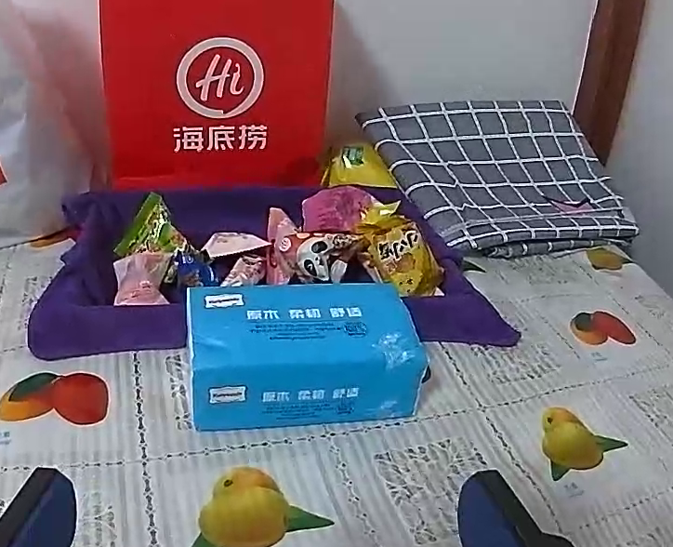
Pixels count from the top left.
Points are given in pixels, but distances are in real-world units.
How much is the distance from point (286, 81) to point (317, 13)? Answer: It comes to 7.7 centimetres.
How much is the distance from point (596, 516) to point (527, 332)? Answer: It comes to 19.9 centimetres.
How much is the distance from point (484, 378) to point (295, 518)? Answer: It comes to 20.3 centimetres.
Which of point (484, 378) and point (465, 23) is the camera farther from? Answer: Point (465, 23) is farther.
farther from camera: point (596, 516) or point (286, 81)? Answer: Point (286, 81) is farther.
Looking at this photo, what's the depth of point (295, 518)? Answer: Somewhere near 31.4 centimetres.
